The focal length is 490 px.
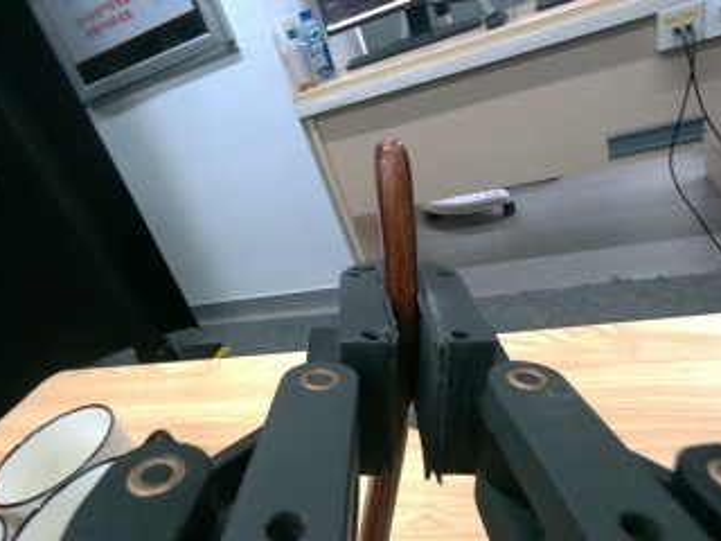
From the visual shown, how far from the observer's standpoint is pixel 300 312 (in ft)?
5.970

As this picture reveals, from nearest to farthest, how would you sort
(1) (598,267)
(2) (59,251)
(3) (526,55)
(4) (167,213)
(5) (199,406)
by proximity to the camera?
1. (5) (199,406)
2. (3) (526,55)
3. (1) (598,267)
4. (2) (59,251)
5. (4) (167,213)

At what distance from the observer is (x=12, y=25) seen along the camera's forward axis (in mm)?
1257

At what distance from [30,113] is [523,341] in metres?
1.508

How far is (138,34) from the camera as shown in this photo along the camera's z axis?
143.8cm

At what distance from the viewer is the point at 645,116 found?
1202mm

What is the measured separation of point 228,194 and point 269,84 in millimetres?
411

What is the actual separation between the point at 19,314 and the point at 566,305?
1607 millimetres

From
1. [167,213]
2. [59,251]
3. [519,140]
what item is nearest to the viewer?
[519,140]

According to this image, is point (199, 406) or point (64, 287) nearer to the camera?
point (199, 406)

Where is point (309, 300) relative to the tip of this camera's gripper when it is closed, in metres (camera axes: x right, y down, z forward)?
(-0.194, 0.105, 1.684)

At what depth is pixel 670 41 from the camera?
1.089 meters

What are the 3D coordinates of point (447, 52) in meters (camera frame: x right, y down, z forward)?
(0.223, -0.561, 1.261)

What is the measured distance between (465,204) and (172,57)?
116.1cm

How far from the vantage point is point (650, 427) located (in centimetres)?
31.1

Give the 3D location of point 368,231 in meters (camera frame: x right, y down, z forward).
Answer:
(0.027, -0.137, 1.715)

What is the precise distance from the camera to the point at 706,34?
1062mm

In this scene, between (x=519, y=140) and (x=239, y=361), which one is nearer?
(x=239, y=361)

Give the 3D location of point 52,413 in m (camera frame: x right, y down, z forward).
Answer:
(-0.364, 0.170, 0.570)

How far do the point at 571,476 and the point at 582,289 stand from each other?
58.06 inches

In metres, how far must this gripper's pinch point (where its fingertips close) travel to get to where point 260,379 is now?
0.413

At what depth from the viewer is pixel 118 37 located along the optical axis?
4.778 ft

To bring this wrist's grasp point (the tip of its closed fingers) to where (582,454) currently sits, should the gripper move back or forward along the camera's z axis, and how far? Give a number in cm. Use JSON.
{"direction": "back", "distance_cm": 5.7}

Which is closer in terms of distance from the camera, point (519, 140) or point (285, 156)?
point (519, 140)

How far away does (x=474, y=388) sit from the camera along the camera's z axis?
0.251ft

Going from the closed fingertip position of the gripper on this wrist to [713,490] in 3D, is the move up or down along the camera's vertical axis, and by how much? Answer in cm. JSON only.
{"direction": "down", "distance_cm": 1.6}

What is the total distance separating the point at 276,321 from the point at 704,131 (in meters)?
1.415
